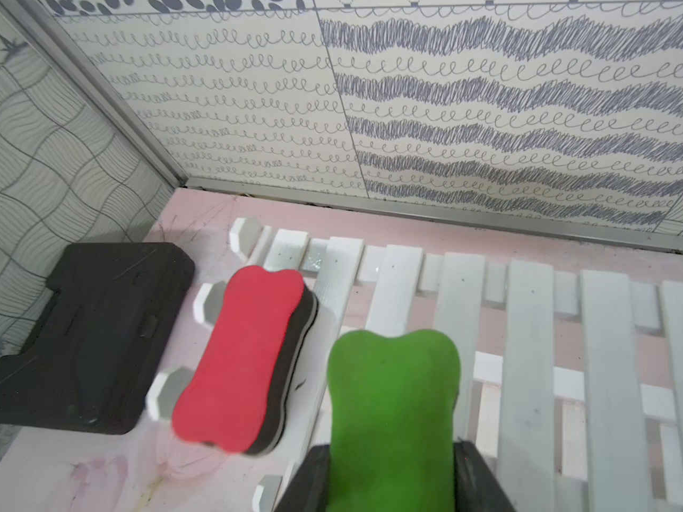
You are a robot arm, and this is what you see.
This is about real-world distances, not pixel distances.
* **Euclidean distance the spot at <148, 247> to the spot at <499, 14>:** 0.515m
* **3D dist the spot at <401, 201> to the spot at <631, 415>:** 0.471m
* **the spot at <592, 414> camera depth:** 0.122m
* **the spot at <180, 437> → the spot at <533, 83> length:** 0.395m
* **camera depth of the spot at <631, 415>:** 0.118m
